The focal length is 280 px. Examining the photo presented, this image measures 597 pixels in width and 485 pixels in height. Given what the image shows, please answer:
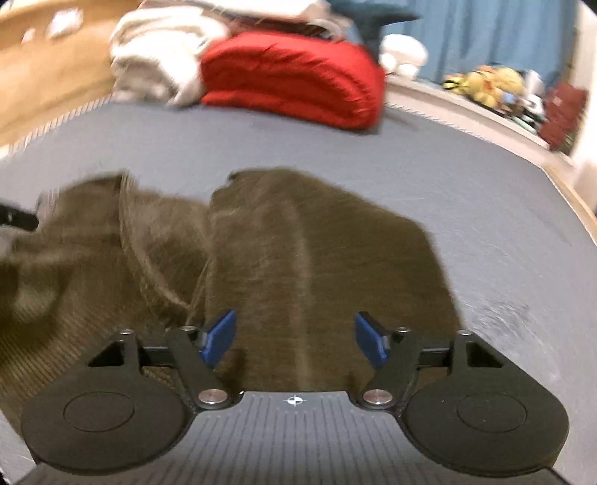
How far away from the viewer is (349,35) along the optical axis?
2.348 ft

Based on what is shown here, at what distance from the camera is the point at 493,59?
3.531 feet

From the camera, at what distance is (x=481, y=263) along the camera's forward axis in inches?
13.75

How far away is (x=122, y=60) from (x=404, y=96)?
1.21m

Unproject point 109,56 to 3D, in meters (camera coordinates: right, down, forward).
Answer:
(-0.828, -0.861, 0.788)

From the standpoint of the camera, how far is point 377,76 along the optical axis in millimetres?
719

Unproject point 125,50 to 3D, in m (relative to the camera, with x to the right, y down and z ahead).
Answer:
(-0.693, -0.816, 0.745)

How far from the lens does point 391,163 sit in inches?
22.92

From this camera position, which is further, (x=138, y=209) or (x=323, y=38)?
(x=323, y=38)

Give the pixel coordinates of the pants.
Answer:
[298, 254]

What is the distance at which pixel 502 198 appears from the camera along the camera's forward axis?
53.8 cm

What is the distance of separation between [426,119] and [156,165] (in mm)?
1061

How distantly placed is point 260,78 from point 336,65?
229mm

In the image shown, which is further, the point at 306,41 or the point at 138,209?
the point at 306,41

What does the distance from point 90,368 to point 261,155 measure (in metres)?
0.53

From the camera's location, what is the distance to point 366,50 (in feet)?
2.29

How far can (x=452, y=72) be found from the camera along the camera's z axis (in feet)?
4.10
